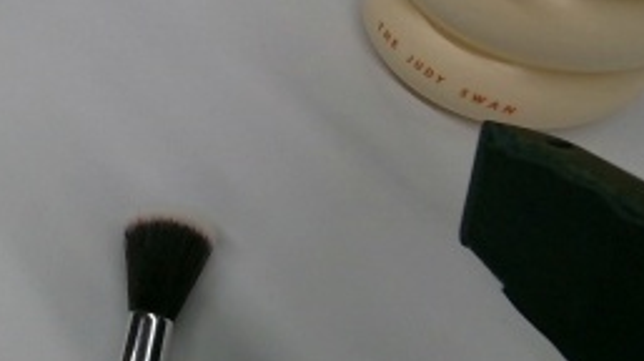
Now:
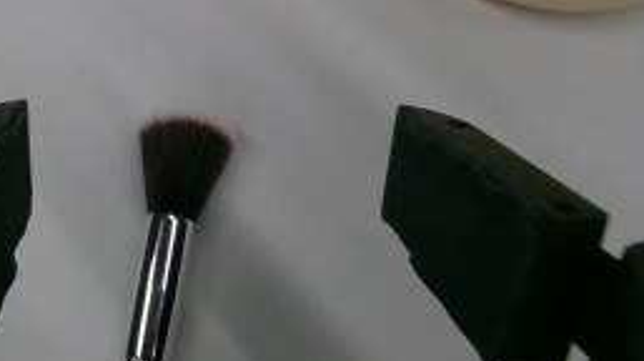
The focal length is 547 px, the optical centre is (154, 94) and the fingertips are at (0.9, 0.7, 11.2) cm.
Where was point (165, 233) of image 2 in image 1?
[145, 332]
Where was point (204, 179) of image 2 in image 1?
[183, 278]
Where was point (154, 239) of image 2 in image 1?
[133, 338]
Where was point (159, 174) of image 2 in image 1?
[142, 273]
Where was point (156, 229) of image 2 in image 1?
[136, 327]
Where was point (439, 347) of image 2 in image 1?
out of view
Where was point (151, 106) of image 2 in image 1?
[136, 208]
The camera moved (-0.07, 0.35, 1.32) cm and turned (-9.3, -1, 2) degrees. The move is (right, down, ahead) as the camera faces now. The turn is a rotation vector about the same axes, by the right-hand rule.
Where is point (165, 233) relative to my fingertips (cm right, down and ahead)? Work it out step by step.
Match in image 1: (145, 332)
Lens distortion: small
Without the rotation = (145, 332) rotated by (9.3, 1, -2) degrees = (161, 233)
Disparity in x = 161 - 165 = -4 px, too small to triangulate
Depth by eye ~ 14.9 cm
Right of the camera = (x - centre x) * depth / focal length = (165 - 154) * 14.9 / 547 = 0.3 cm
Down from the camera = (y - centre y) * depth / focal length = (233 - 94) * 14.9 / 547 = 3.8 cm
Offset = (right, down, depth) - fingertips = (0.3, 3.8, 14.9) - (0.9, 0.7, 11.2) = (-0.6, 3.1, 3.7) cm
Between the fingers? no
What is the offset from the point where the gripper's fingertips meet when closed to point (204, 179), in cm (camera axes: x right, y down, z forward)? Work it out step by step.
Match in image 1: (183, 278)
Lens distortion: small
Without the rotation = (183, 278) rotated by (9.3, 1, -2) degrees = (196, 182)
Disparity in x = 196 - 204 = -8 px, too small to triangulate
Depth by eye ~ 15.4 cm
Right of the camera = (x - centre x) * depth / focal length = (204 - 154) * 15.4 / 547 = 1.4 cm
Down from the camera = (y - centre y) * depth / focal length = (179 - 94) * 15.4 / 547 = 2.4 cm
Offset = (right, down, depth) - fingertips = (1.4, 2.4, 15.4) - (0.9, 0.7, 11.2) = (0.5, 1.7, 4.2) cm
Between the fingers? no
